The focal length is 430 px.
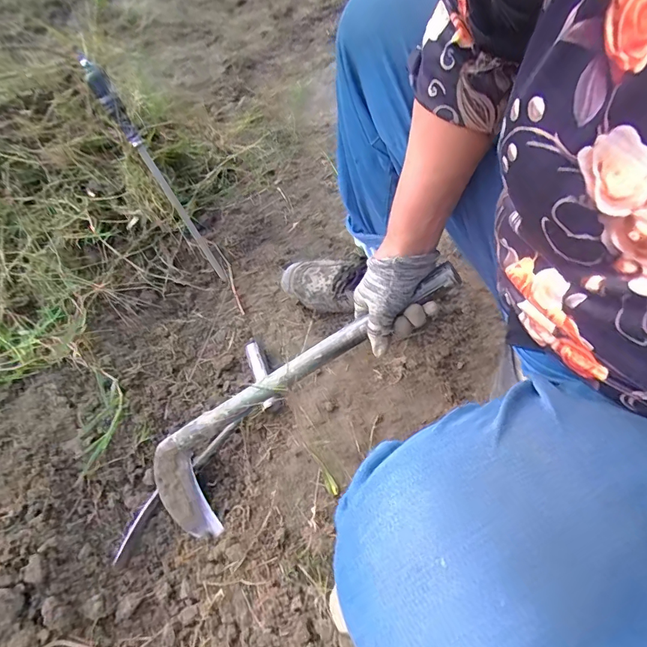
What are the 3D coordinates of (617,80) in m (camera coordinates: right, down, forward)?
(0.119, -0.099, 0.176)

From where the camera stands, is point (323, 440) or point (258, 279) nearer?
point (323, 440)

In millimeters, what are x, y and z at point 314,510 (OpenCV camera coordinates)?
(-11, 246, 570)

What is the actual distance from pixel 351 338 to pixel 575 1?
34.1cm

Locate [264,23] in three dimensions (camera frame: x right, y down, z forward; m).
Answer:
(-0.166, -0.851, 1.228)

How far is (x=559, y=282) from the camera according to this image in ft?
0.842

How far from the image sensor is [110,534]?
0.590 metres

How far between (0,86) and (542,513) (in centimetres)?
96.0

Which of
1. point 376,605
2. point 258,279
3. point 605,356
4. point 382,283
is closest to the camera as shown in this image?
point 376,605

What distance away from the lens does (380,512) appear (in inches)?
7.11

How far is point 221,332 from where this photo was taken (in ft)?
2.419

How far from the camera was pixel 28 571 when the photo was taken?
53.2 cm

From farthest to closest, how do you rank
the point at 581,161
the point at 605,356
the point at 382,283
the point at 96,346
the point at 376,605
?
the point at 96,346 > the point at 382,283 > the point at 605,356 > the point at 581,161 > the point at 376,605

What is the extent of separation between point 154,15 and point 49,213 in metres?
0.785

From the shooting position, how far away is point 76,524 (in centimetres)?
57.8

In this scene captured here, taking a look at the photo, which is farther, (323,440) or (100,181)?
(100,181)

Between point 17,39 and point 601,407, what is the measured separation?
1344 millimetres

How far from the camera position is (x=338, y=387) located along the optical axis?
648 millimetres

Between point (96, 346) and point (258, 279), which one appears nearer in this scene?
point (96, 346)

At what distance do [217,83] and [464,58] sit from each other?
93.6 cm

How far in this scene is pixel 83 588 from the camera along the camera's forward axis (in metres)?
0.549

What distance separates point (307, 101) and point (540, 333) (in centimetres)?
89.2

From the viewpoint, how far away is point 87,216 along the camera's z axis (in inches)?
27.87
